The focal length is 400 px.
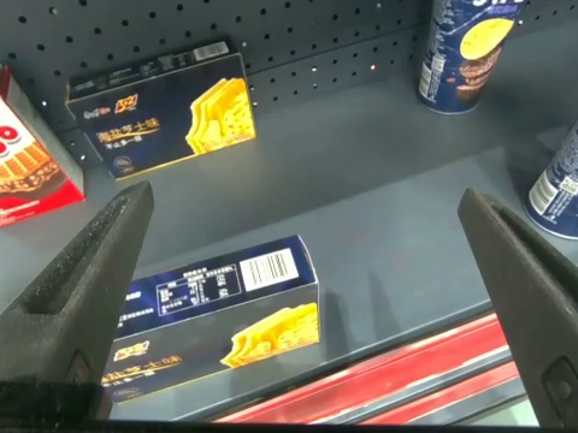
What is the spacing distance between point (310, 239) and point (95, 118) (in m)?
0.222

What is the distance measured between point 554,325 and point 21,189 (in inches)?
16.33

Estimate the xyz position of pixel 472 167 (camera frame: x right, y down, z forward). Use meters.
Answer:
(0.181, -0.048, 0.395)

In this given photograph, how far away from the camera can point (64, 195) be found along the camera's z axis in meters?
0.385

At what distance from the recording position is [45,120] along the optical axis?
0.369 m

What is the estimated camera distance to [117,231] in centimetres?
9.4

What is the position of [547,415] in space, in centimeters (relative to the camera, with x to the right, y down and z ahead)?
(5.4, 4.2, 8.3)

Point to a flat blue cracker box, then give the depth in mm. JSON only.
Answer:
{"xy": [214, 314], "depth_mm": 209}

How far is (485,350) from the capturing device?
0.325 m

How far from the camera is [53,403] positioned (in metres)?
0.064

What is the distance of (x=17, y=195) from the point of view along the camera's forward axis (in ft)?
1.184

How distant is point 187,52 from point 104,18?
7.6 centimetres

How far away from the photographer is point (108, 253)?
0.293ft

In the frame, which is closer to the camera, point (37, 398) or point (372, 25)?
point (37, 398)

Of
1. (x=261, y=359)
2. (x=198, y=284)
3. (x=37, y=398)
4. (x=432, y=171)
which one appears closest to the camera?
(x=37, y=398)

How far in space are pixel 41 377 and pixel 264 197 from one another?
0.328 meters

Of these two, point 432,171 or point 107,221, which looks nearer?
point 107,221

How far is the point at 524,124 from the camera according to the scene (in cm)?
42.8
